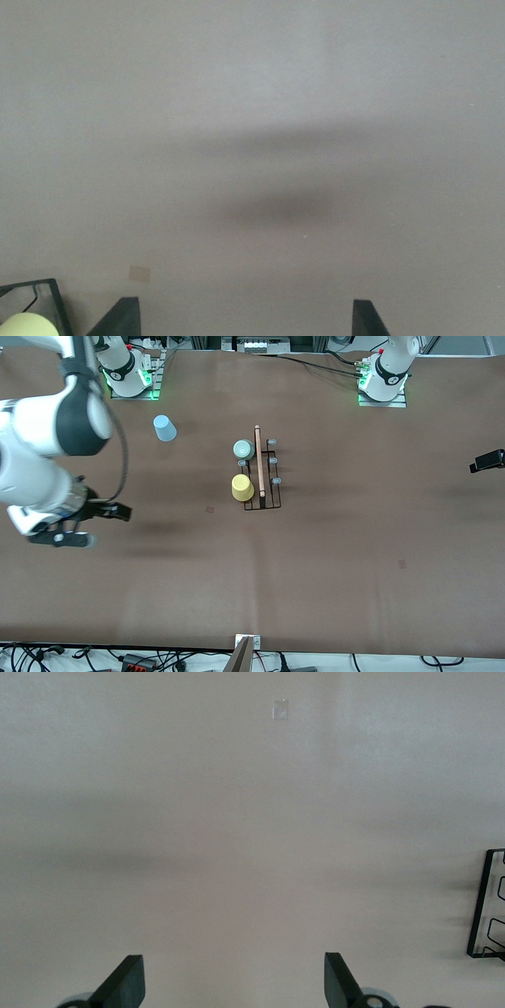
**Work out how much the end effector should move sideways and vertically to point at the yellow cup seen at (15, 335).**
Left: 28.7 cm, down: 15.3 cm

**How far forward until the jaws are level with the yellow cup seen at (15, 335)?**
23.6 cm

